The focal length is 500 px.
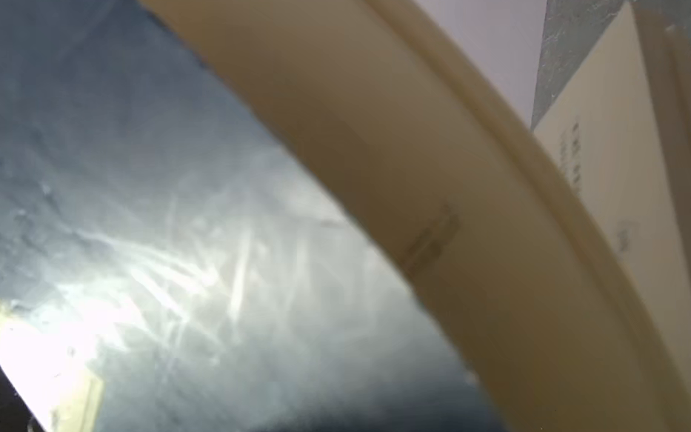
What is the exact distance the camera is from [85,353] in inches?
4.22

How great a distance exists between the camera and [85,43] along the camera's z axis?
0.205 ft

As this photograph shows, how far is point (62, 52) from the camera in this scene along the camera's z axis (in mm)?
65

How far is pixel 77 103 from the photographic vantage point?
68 millimetres

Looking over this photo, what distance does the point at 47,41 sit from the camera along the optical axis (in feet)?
0.214

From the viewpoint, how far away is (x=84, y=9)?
60mm
